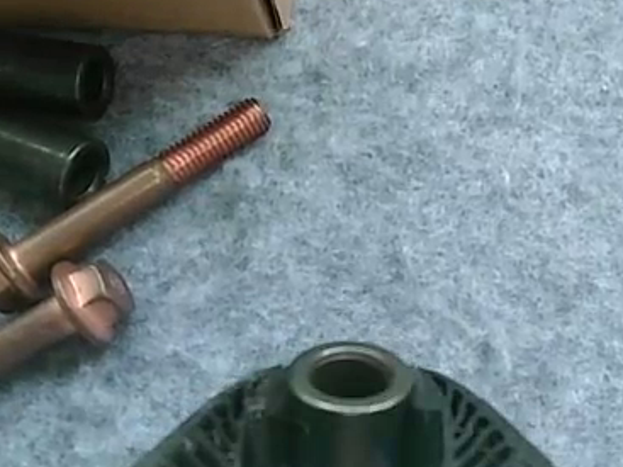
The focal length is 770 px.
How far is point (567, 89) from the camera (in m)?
0.192
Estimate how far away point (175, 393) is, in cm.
17.3
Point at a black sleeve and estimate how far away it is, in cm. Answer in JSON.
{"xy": [343, 466], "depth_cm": 10.7}
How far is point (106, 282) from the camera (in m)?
0.169
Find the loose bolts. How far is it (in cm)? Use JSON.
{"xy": [119, 204], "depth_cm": 17.6}
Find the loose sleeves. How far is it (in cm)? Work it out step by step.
Pixel: (31, 70)
Endpoints: (24, 101), (35, 34)
Apparent span = √((35 − 24)² + (101 − 34)²) = 68 px
Real span ≈ 1.6 cm
Distance = focal length × real span ÷ apparent span = 770 × 1.6 ÷ 68 = 18.1 cm
